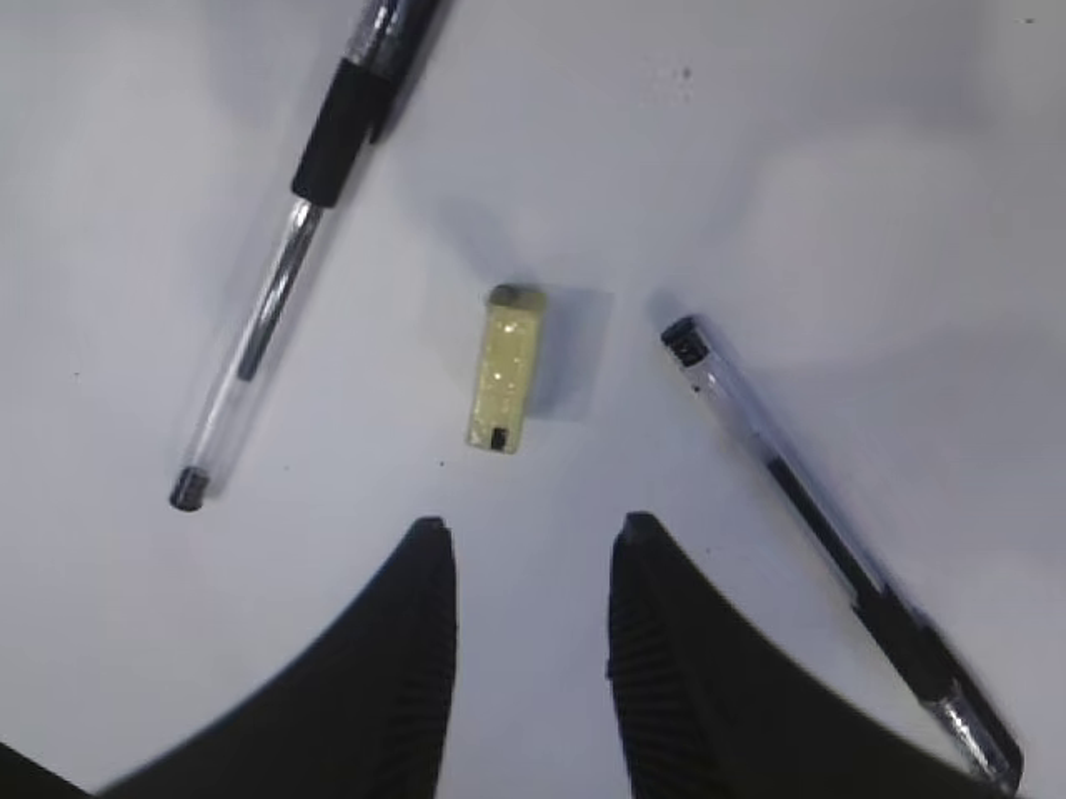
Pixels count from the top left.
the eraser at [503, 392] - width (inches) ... 0.5
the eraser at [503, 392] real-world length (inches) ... 1.4
